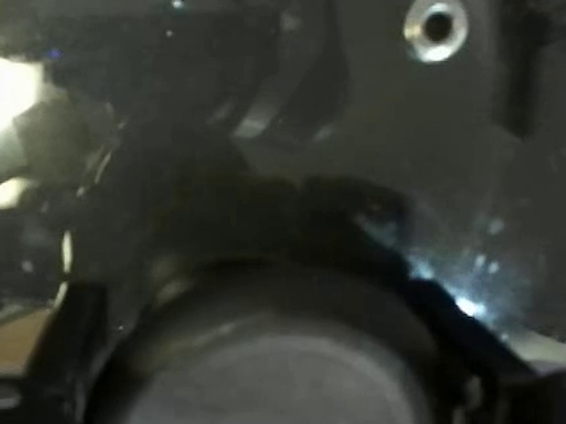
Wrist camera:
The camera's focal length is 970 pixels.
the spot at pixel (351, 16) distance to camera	17.3 cm.
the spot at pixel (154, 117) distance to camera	17.1 cm.
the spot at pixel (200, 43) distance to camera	16.9 cm.
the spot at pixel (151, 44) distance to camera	16.8 cm.
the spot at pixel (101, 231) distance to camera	17.4 cm.
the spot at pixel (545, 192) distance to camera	19.2 cm.
